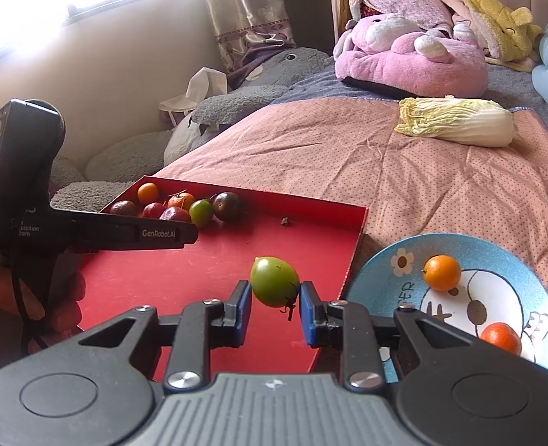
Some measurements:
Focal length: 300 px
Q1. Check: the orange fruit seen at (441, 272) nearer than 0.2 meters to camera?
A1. nope

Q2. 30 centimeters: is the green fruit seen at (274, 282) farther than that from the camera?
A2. nope

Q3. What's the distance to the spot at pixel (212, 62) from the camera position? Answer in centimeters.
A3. About 151.1 centimeters.

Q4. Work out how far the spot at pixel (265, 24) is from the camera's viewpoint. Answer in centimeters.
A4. I'd estimate 137.3 centimeters.

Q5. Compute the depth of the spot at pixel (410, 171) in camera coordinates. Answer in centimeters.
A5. Approximately 40.3 centimeters.

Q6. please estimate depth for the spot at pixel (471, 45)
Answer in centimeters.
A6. I'd estimate 53.8 centimeters.

